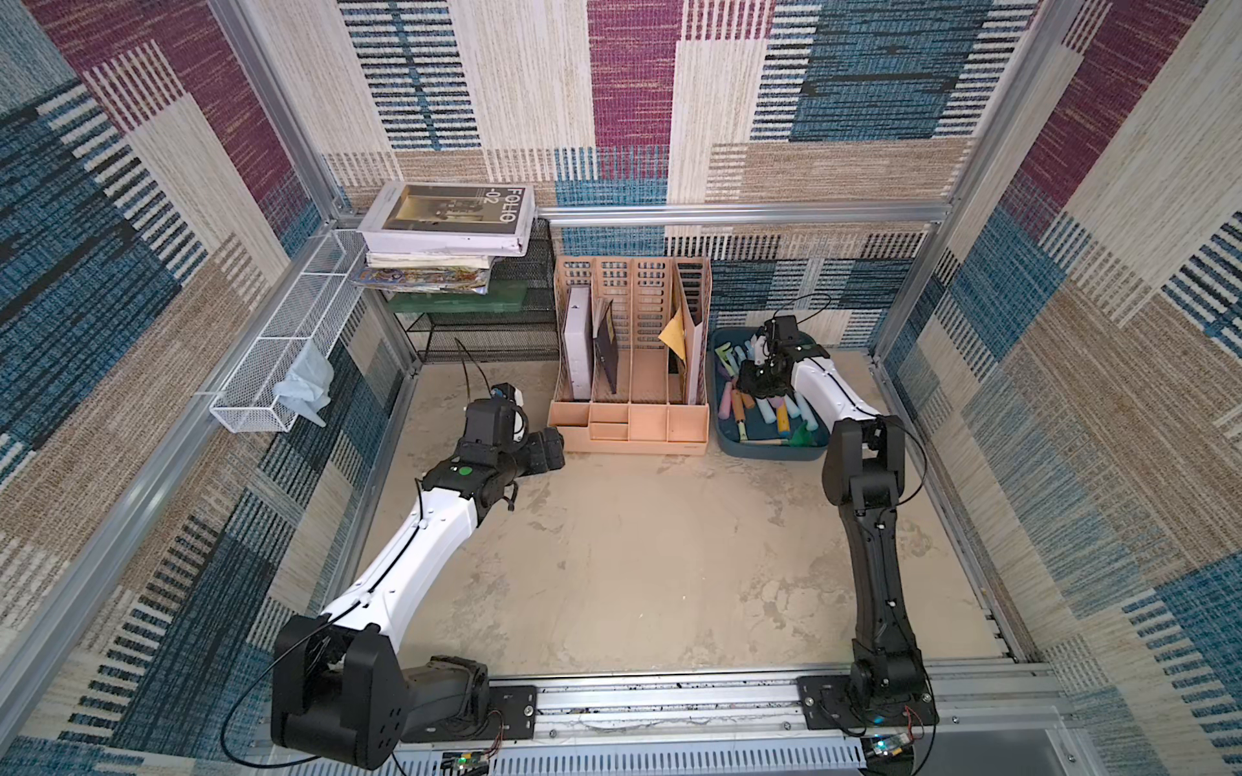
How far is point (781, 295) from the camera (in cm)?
116.2
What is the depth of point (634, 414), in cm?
102.4
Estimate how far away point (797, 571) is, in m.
0.893
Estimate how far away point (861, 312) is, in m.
1.191
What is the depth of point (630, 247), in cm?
105.1
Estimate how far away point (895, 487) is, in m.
0.683
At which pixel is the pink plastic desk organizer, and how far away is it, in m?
(634, 339), 1.221 m
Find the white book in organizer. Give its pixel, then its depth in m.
(579, 332), 0.984 m
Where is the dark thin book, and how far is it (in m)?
(607, 340), 1.141 m
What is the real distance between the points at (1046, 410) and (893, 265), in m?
0.450
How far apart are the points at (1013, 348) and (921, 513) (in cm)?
34.2
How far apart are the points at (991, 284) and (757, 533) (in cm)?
62.3
